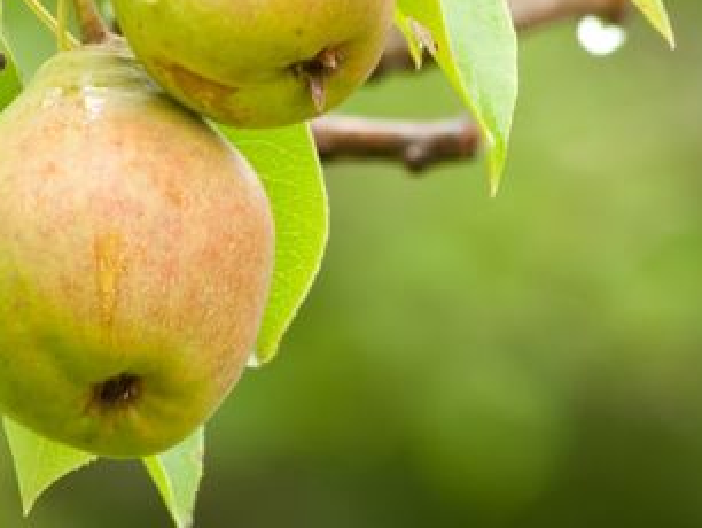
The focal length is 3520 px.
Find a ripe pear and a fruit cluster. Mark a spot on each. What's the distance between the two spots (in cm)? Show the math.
Ripe pear: at (102, 258), depth ~ 59.4 cm
Fruit cluster: at (129, 148), depth ~ 60.7 cm
Gap across the image ~ 1.9 cm
Depth gap = 60.7 - 59.4 = 1.3 cm
Total distance = sqrt(gap across the image**2 + depth gap**2) = sqrt(1.9**2 + 1.3**2) = 2.3 cm
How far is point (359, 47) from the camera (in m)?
0.62
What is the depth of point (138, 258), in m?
0.59
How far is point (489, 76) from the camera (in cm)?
66.4
